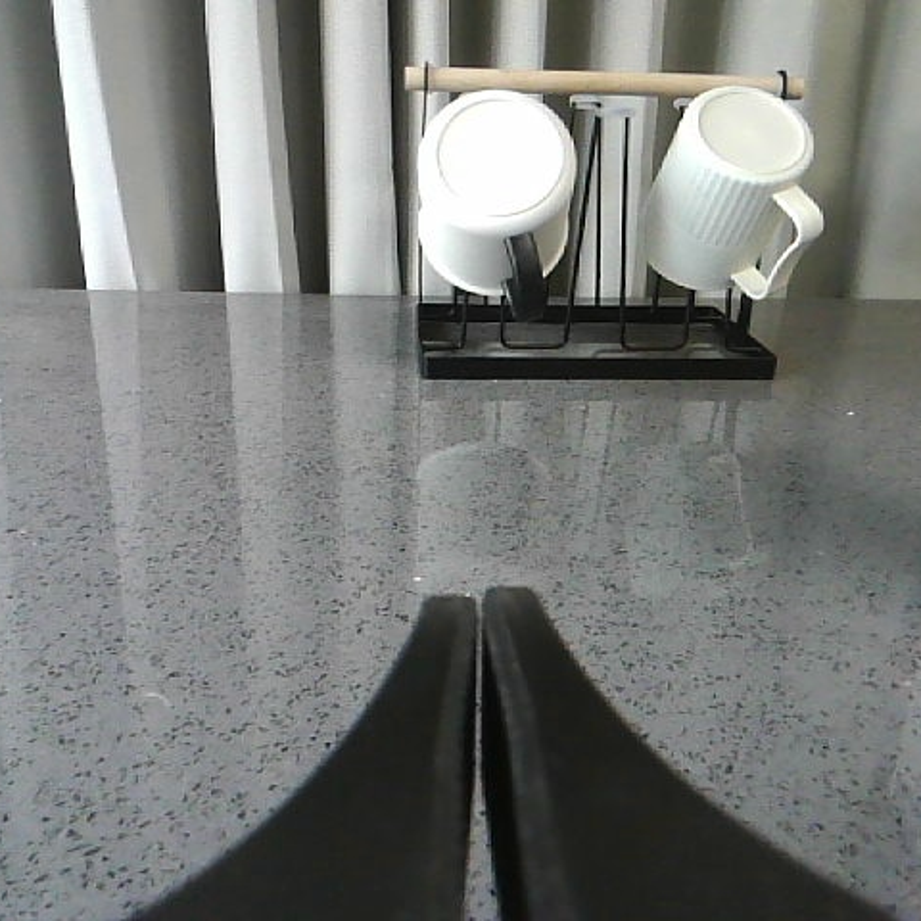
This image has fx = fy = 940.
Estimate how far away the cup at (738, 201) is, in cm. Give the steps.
Actual size ≈ 11.7 cm
Edges: (701, 291), (782, 101)
Apparent size = √((782 − 701)² + (291 − 101)²) = 207 px
Distance = focal length × actual size / apparent size = 940 × 11.7 / 207 = 53.1 cm
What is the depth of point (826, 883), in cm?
6.2
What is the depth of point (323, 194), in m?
0.76
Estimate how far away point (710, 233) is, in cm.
54.8
